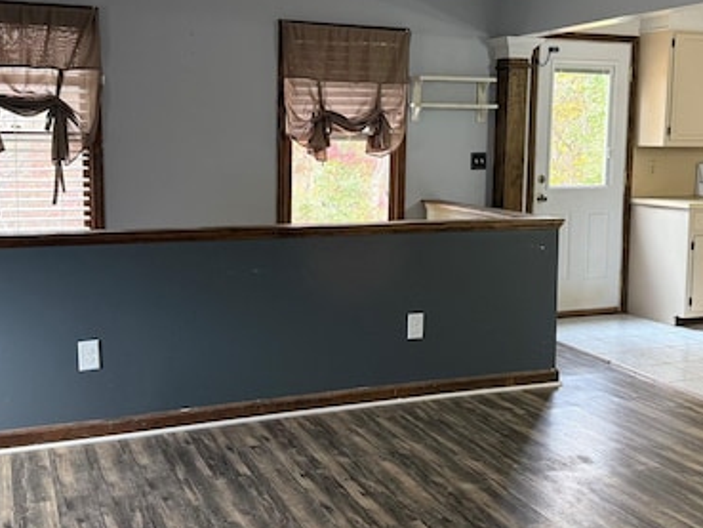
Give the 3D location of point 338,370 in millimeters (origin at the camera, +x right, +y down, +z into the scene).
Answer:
(-67, 532, 4342)

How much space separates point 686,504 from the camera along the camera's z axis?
331 cm

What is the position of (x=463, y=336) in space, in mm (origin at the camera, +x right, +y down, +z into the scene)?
(600, 383, 4610)

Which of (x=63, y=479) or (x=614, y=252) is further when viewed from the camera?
(x=614, y=252)

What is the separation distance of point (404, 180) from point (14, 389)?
120 inches

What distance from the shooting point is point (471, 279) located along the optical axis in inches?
180

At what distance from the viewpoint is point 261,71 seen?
5.38 meters

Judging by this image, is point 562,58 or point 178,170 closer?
point 178,170

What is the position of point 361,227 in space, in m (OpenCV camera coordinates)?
(0.05, -0.18, 4.28)

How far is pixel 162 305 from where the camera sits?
3925 mm

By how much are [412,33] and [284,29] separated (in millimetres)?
932

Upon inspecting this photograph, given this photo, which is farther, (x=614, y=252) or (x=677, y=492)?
(x=614, y=252)

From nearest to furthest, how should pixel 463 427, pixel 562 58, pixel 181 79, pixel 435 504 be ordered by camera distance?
pixel 435 504, pixel 463 427, pixel 181 79, pixel 562 58

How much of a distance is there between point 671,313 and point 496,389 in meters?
2.35

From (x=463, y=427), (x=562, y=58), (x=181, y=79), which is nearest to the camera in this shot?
(x=463, y=427)

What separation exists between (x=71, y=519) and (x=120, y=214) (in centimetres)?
240

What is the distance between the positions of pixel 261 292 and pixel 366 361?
0.68 m

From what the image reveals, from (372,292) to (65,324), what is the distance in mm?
1482

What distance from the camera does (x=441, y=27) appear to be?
230 inches

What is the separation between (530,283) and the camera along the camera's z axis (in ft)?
15.5

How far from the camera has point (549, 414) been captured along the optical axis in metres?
4.31

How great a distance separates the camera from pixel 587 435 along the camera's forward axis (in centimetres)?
403

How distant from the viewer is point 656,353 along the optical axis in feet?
18.2
